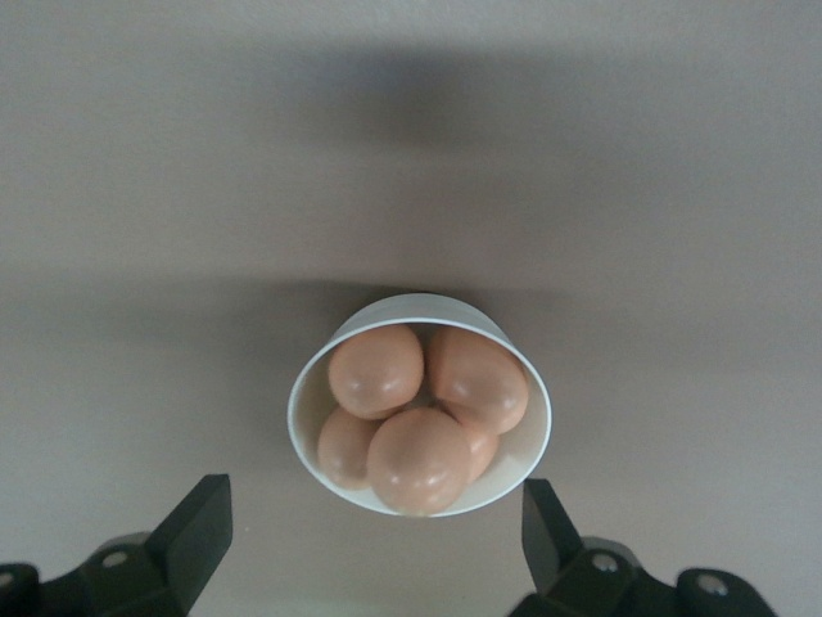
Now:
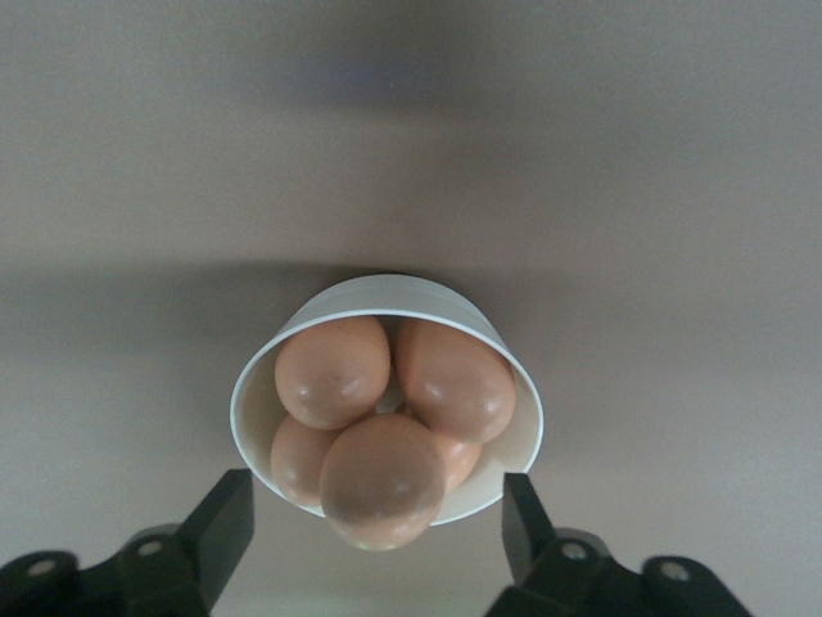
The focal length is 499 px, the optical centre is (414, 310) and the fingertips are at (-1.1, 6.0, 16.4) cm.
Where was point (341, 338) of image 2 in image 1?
[383, 343]
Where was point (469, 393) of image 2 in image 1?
[489, 391]
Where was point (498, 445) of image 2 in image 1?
[512, 441]
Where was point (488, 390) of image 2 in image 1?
[505, 388]
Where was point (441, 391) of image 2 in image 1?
[466, 389]
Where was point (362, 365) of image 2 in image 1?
[402, 365]
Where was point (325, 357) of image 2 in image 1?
[371, 358]
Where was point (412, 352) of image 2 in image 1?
[442, 357]
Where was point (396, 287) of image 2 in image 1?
[425, 302]
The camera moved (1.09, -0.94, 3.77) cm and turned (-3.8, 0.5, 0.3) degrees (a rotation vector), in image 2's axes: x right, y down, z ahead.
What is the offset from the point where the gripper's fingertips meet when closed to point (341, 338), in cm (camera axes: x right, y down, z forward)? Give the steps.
Match in image 1: (383, 343)
Lens distortion: small
Corrected for the turn = (383, 343) rotated by (3.8, -0.5, -0.3) degrees = (379, 310)
Parallax in x = 379 - 341 = 38 px
Pixels from centre = 379 - 414 = -35 px
Depth = (focal length * move right - pixels from centre * move ahead) / parallax = (499 * 1.09 - (-35) * 3.77) / 38 = (543.91 - (-131.95)) / 38 = 675.86 / 38 = 17.8 cm
Right of the camera = (x - centre x) * depth / focal length = (341 - 414) * 17.8 / 499 = -2.6 cm
Down from the camera = (y - centre y) * depth / focal length = (338 - 310) * 17.8 / 499 = 1.0 cm
Offset = (right, down, depth) - fingertips = (-2.6, 1.0, 17.8) - (-1.1, 6.0, 16.4) = (-1.5, -5.0, 1.4) cm
Would closing now pinch that exact spot? no
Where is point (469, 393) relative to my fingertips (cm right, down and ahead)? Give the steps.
Match in image 1: (489, 391)
Lens distortion: small
Corrected for the turn = (489, 391) rotated by (3.8, -0.5, -0.3) degrees = (484, 357)
Parallax in y = 357 - 393 = -36 px
Pixels from centre = 357 - 310 = 47 px
Depth = (focal length * move down - pixels from centre * move ahead) / parallax = (499 * (-0.94) - 47 * 3.77) / (-36) = (-469.06 - 177.19) / (-36) = -646.25 / (-36) = 18.0 cm
Right of the camera = (x - centre x) * depth / focal length = (469 - 414) * 18.0 / 499 = 2.0 cm
Down from the camera = (y - centre y) * depth / focal length = (393 - 310) * 18.0 / 499 = 3.0 cm
Offset = (right, down, depth) - fingertips = (2.0, 3.0, 18.0) - (-1.1, 6.0, 16.4) = (3.1, -3.0, 1.6) cm
Would closing now pinch that exact spot? no
